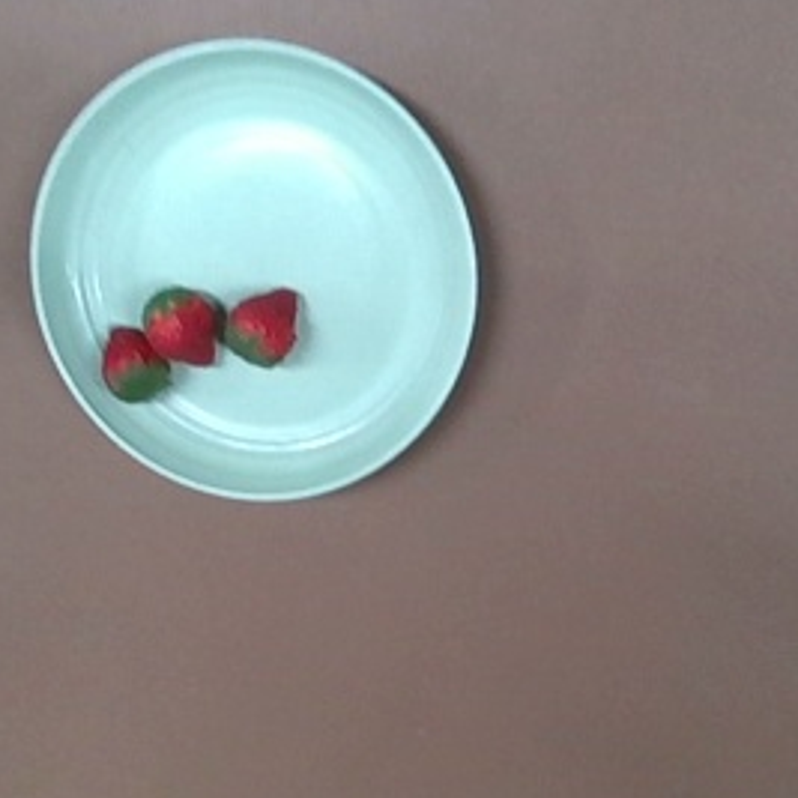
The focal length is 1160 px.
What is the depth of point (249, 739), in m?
0.598
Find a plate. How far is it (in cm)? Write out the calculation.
Pixel: (339, 153)
Opposite edges: (255, 40), (255, 500)
Size in pixels = 500 - 40 = 460 px
Actual size ≈ 20.0 cm
Distance from the camera = focal length * actual size / size in pixels = 1160 * 20.0 / 460 = 50.4 cm
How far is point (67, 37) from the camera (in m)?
0.508
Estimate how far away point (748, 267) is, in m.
0.492
